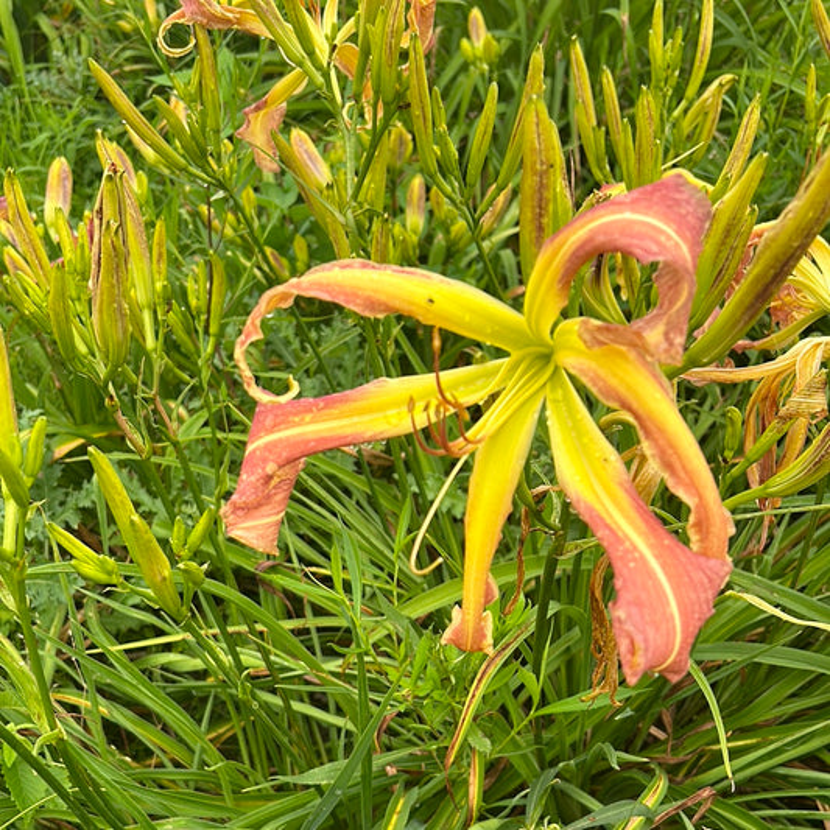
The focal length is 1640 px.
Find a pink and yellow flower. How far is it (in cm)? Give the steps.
Location: (513, 418)
Opposite edges: (242, 334), (709, 474)
Span in pixels = √((709 − 242)² + (474 − 334)²) = 488 px
Physical span ≈ 16.4 cm
Depth = focal length × physical span ÷ span in pixels = 1640 × 16.4 ÷ 488 = 55.1 cm
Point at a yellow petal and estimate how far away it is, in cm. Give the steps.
Location: (332, 432)
Opposite edges: (223, 509), (503, 363)
Span in pixels = √((503 − 223)² + (509 − 363)²) = 316 px
Physical span ≈ 11.0 cm
Depth = focal length × physical span ÷ span in pixels = 1640 × 11.0 ÷ 316 = 57.1 cm
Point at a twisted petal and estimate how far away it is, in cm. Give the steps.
Location: (633, 545)
Opposite edges: (555, 374), (685, 670)
Span in pixels = √((685 − 555)² + (670 − 374)²) = 323 px
Physical span ≈ 9.9 cm
Depth = focal length × physical span ÷ span in pixels = 1640 × 9.9 ÷ 323 = 50.3 cm
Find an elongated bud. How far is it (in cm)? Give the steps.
Location: (137, 536)
Opposite edges: (91, 447), (179, 617)
Span in pixels = √((179 − 91)² + (617 − 447)²) = 191 px
Physical span ≈ 7.0 cm
Depth = focal length × physical span ÷ span in pixels = 1640 × 7.0 ÷ 191 = 60.1 cm
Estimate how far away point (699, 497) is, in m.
0.51
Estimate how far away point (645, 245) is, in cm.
50.3
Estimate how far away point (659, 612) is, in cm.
49.3
